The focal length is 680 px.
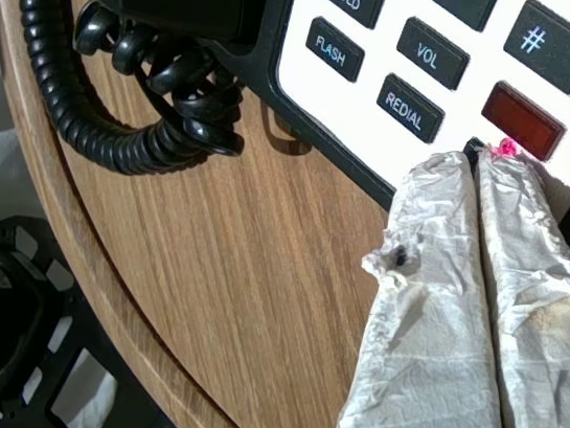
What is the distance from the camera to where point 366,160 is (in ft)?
0.481

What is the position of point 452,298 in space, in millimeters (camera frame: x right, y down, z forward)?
(22, 11, 87)

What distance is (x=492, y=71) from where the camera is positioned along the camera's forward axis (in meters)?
0.116

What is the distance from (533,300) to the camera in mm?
86

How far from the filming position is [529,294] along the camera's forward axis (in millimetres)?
87

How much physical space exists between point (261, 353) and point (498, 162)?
0.138 m

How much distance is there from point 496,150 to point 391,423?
6.2 cm

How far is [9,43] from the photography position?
29.4 cm

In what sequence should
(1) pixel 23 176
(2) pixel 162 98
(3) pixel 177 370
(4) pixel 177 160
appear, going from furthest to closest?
(1) pixel 23 176
(3) pixel 177 370
(4) pixel 177 160
(2) pixel 162 98

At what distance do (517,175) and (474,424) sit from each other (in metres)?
0.050

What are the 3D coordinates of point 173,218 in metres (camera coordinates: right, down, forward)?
(-0.038, 0.002, 0.252)

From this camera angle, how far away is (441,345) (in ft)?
0.270

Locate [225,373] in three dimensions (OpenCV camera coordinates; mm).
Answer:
(-20, 57, 247)

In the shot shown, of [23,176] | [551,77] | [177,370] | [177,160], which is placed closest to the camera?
[551,77]

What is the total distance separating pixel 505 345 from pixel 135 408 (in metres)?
0.443

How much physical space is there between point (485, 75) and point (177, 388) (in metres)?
0.188

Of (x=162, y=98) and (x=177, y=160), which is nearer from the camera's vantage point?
(x=162, y=98)

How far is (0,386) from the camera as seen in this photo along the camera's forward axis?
0.551 metres

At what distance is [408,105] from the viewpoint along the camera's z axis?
13.1 centimetres

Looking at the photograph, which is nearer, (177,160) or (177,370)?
(177,160)

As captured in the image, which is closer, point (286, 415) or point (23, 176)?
point (286, 415)

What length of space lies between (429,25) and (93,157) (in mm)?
161

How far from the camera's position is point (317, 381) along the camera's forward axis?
0.706ft
